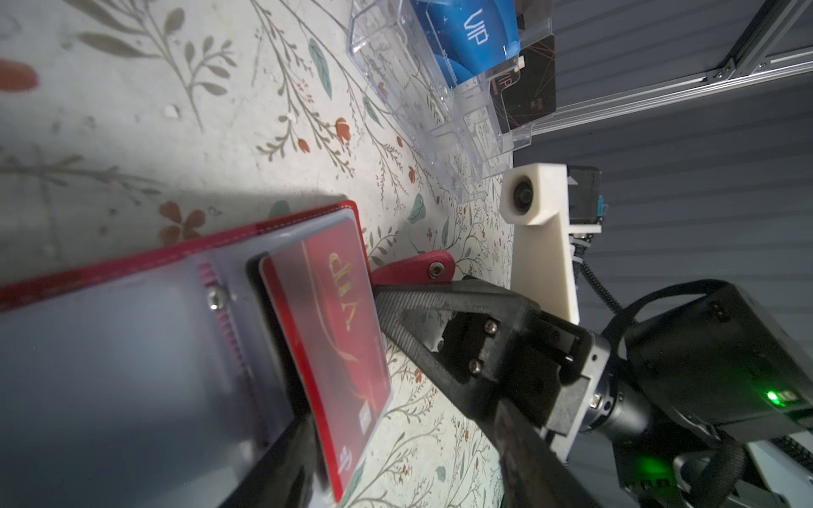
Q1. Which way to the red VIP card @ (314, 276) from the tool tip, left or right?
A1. left

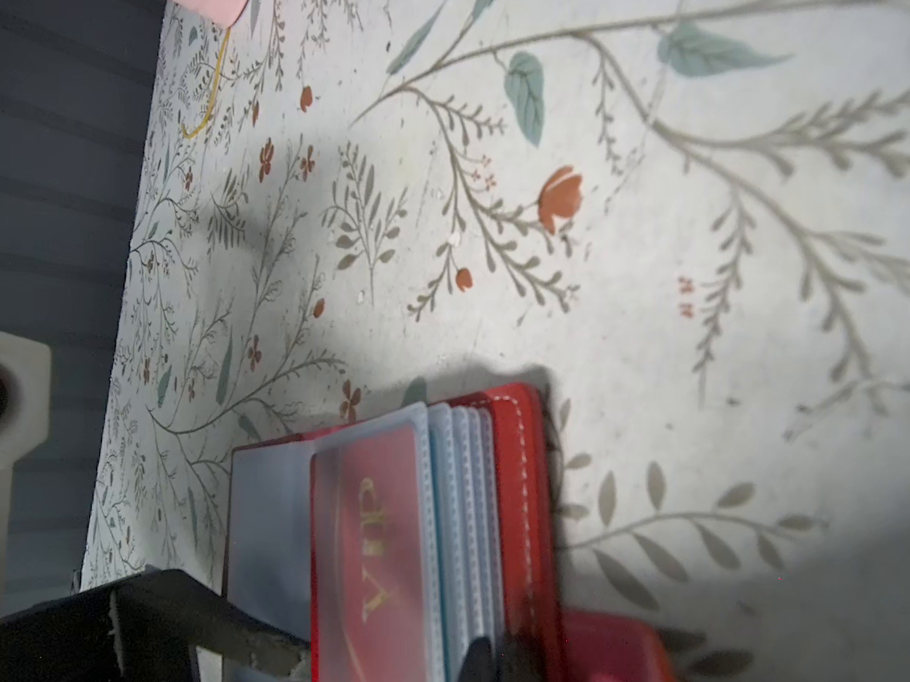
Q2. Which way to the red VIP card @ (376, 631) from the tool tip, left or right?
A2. left

